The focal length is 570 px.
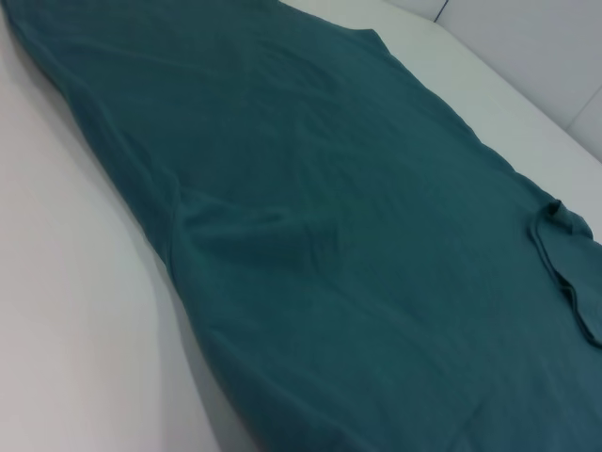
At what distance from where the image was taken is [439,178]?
0.542m

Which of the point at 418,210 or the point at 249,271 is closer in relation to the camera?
the point at 249,271

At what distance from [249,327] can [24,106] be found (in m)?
0.189

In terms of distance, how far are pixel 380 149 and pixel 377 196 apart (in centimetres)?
9.3

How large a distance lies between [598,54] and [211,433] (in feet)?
3.191

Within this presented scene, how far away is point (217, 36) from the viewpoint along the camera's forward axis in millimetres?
560

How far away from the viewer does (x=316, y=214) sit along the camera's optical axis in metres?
0.386

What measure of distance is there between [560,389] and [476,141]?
36.7 cm

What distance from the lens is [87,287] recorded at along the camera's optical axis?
0.842ft

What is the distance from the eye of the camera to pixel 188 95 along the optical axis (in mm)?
438

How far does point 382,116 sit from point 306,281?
12.79 inches

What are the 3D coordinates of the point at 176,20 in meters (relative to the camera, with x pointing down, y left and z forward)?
(-0.197, 0.111, 0.541)

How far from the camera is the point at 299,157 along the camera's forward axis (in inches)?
17.45

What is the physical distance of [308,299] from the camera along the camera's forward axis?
0.314 m

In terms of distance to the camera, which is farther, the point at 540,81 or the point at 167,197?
the point at 540,81

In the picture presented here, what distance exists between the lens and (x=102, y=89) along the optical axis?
38.5 centimetres

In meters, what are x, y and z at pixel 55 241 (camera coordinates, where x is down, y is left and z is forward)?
(0.005, 0.111, 0.268)

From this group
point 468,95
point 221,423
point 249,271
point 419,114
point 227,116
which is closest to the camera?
point 221,423

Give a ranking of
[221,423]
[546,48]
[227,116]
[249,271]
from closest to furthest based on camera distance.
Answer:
1. [221,423]
2. [249,271]
3. [227,116]
4. [546,48]

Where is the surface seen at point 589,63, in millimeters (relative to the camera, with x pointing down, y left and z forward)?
(-278, -491, 966)

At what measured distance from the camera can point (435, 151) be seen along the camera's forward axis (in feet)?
1.946

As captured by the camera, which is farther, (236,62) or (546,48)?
(546,48)

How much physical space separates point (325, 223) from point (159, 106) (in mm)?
144
